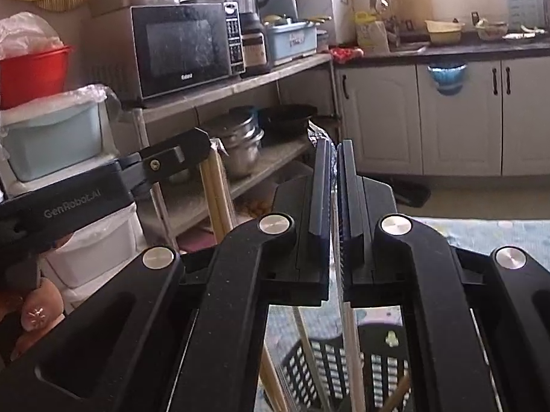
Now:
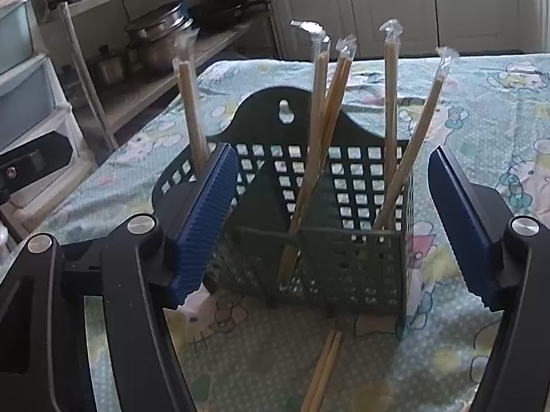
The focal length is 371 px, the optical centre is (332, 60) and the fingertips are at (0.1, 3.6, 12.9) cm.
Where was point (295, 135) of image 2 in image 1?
[394, 353]
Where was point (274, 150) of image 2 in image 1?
[373, 358]
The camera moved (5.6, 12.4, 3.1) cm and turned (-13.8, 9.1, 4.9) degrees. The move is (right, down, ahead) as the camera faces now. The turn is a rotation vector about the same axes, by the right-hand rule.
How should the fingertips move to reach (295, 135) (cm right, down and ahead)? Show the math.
Same point in image 1: (394, 353)
Lens distortion: too large to triangulate
Depth by eye ≈ 26.2 cm
Right of the camera = (x - centre x) · depth / focal length = (295 - 332) · 26.2 / 371 = -2.6 cm
Down from the camera = (y - centre y) · depth / focal length = (135 - 60) · 26.2 / 371 = 5.3 cm
From the fingertips = (right, down, depth) - fingertips = (-2.6, 5.3, 26.2) - (0.1, 3.6, 12.9) = (-2.7, 1.7, 13.3) cm
If I closed now, would that point be between the fingertips? no
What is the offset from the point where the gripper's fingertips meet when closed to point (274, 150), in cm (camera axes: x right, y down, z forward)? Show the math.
Same point in image 1: (373, 358)
Lens distortion: too large to triangulate
Depth by eye ≈ 27.5 cm
Right of the camera ≈ -4.5 cm
Down from the camera ≈ 6.9 cm
From the fingertips = (right, down, depth) - fingertips = (-4.5, 6.9, 27.5) - (0.1, 3.6, 12.9) = (-4.6, 3.3, 14.6) cm
If I closed now, would that point be between the fingertips? no
